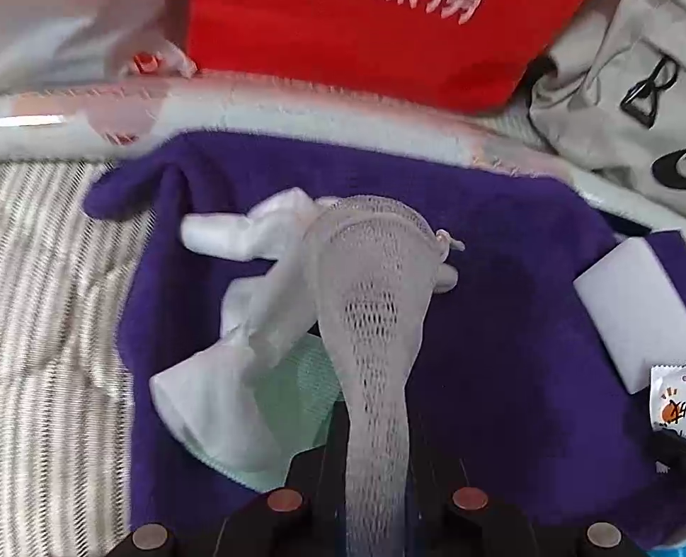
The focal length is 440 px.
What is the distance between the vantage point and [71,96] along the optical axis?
171 mm

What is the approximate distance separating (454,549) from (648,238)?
0.992 feet

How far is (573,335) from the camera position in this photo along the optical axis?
228 millimetres

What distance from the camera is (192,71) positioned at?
24.2cm

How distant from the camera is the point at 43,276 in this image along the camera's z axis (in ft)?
0.545

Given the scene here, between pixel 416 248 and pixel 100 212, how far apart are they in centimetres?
14.4

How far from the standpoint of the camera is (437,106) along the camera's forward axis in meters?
0.286

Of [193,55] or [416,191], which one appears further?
[193,55]

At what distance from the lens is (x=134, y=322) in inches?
5.49

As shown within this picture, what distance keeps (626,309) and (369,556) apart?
210mm

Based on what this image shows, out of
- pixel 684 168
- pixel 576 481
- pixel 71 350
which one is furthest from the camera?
pixel 684 168

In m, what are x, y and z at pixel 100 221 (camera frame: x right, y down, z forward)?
(-0.117, -0.029, 0.186)

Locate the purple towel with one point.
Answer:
(522,366)

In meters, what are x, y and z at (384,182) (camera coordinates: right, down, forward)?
(0.020, -0.046, 0.205)

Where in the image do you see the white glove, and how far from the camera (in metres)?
[239, 373], 0.130 metres

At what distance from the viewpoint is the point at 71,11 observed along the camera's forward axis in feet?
0.499

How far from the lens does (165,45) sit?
0.228m

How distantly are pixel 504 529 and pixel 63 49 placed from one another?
9.96 inches

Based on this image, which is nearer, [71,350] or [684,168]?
[71,350]

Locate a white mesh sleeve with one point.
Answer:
[374, 323]
